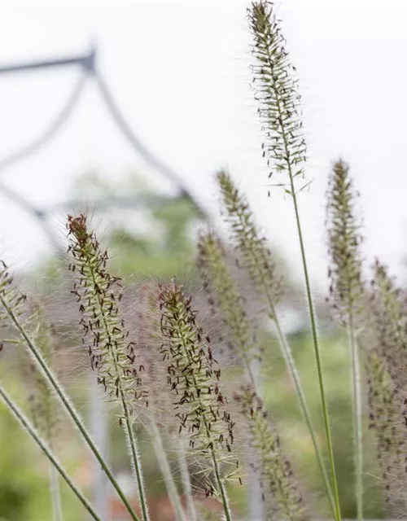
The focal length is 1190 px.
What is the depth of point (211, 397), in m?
0.537
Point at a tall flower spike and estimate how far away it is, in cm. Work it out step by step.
Position in the image: (268, 291)
Endpoints: (221, 171), (339, 518)
Span in the image = √((339 − 221)² + (518 − 171)²) = 367 px
True span ≈ 20.3 cm
Distance = focal length × true span / span in the image = 1190 × 20.3 / 367 = 65.8 cm
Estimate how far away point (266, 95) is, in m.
0.581
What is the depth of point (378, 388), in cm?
65.4
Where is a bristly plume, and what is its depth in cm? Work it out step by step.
Position in the image: (196, 384)
Endpoints: (168, 285), (222, 500)
Span in the image = √((222 − 168)² + (500 − 285)²) = 222 px
True span ≈ 10.0 cm
Distance = focal length × true span / span in the image = 1190 × 10.0 / 222 = 53.6 cm
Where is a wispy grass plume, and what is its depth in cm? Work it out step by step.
Position in the image: (348, 291)
Endpoints: (341, 159), (361, 518)
Span in the image = √((361 − 341)² + (518 − 159)²) = 360 px
True span ≈ 19.7 cm
Distance = focal length × true span / span in the image = 1190 × 19.7 / 360 = 65.1 cm
